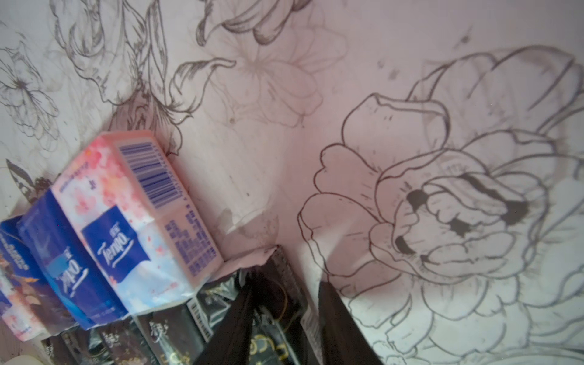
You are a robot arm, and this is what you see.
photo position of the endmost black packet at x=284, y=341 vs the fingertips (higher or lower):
lower
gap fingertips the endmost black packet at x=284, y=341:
0.6 in
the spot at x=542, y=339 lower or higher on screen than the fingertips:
lower
